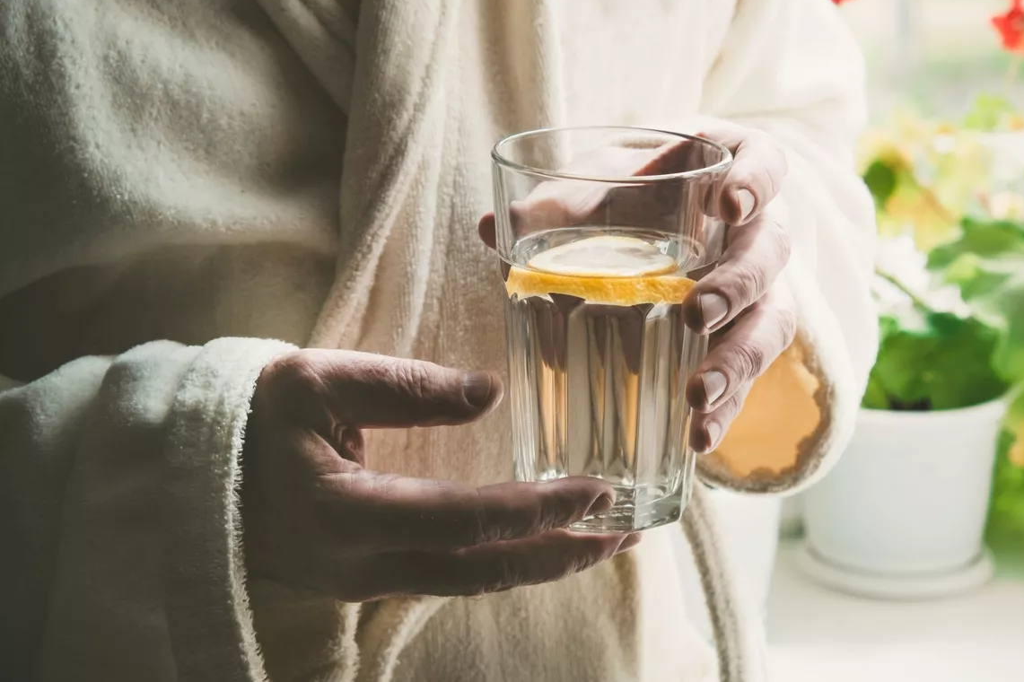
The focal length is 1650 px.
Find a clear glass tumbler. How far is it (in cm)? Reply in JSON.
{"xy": [606, 306], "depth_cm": 58.0}
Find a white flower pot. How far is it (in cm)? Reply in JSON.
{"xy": [906, 493], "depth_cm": 102.9}
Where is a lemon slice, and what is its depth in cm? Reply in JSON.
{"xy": [603, 273], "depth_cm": 57.1}
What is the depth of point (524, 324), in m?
0.60
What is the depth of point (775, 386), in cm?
73.6
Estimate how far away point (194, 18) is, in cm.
63.9
